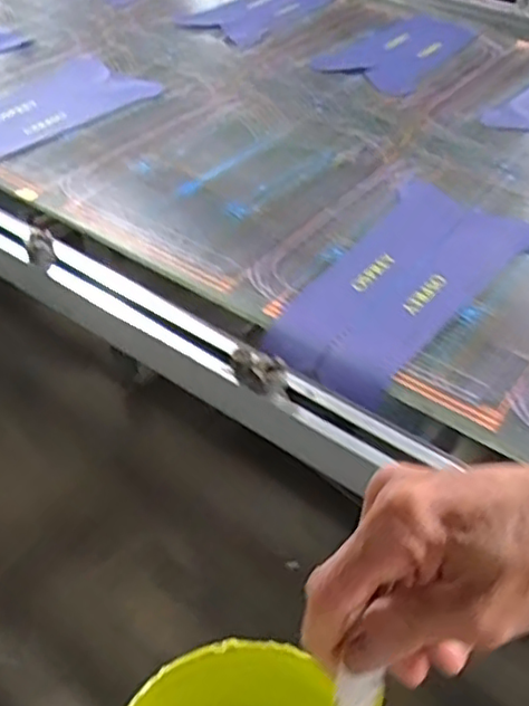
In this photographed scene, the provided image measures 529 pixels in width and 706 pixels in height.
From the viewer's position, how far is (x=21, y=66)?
1389 millimetres

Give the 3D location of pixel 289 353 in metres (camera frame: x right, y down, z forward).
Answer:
(0.031, 0.001, 0.829)

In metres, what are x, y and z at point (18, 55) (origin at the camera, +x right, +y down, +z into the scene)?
(-0.485, -0.589, 1.428)

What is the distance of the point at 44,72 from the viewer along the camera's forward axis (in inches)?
53.97

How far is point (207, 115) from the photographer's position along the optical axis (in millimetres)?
1220

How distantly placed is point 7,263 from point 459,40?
99.5 cm

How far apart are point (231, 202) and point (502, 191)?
0.409 m

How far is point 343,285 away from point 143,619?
84.6 centimetres

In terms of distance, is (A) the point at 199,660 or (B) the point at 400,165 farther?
(B) the point at 400,165

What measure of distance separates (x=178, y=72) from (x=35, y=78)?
267 mm

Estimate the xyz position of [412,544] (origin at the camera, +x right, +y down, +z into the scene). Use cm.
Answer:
(5.3, 6.9, 24.7)

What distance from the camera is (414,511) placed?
25.0 cm

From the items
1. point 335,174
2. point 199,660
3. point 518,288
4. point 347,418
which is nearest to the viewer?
point 199,660

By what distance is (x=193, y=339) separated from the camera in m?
0.807

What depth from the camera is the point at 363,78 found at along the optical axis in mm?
1290

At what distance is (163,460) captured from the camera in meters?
1.553

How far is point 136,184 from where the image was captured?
42.50 inches

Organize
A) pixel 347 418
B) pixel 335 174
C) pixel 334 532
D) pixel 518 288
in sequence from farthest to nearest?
pixel 334 532 → pixel 335 174 → pixel 518 288 → pixel 347 418

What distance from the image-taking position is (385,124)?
3.921 ft

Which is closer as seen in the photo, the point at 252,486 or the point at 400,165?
the point at 400,165

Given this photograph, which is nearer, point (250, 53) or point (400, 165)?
point (400, 165)

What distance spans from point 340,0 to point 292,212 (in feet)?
3.112

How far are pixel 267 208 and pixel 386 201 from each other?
0.177 metres
